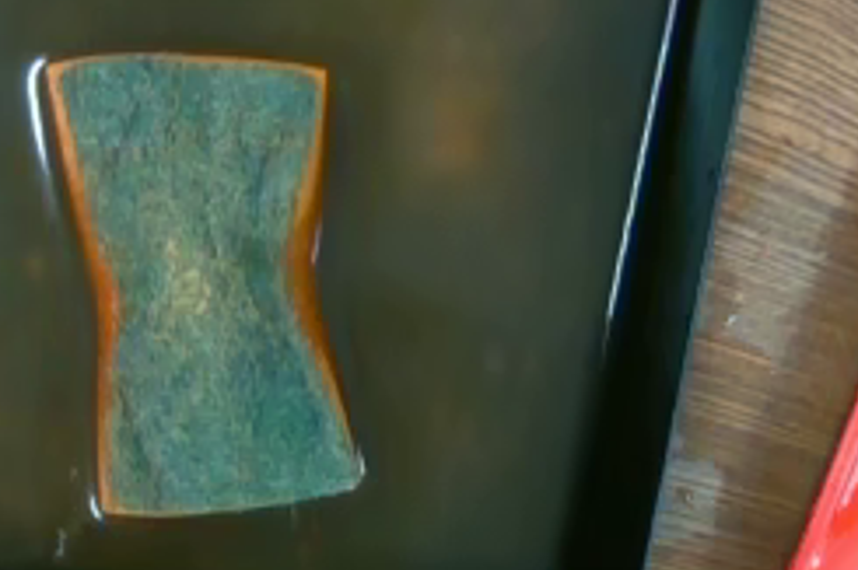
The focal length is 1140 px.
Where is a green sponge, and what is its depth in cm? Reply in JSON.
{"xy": [183, 127], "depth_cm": 22.2}
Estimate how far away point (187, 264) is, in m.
0.227
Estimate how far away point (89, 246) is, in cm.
22.8
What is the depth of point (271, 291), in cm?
23.2
